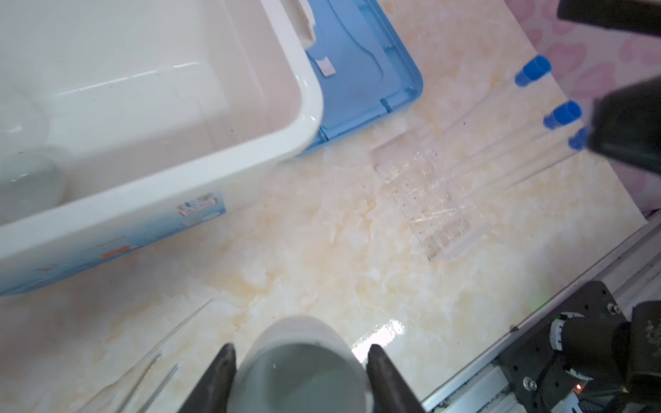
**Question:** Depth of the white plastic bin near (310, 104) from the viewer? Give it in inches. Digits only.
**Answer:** 6.1

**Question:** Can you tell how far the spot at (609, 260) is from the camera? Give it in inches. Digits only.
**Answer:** 17.2

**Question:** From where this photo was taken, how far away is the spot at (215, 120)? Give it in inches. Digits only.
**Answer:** 12.2

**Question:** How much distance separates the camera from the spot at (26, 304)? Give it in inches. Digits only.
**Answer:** 8.5

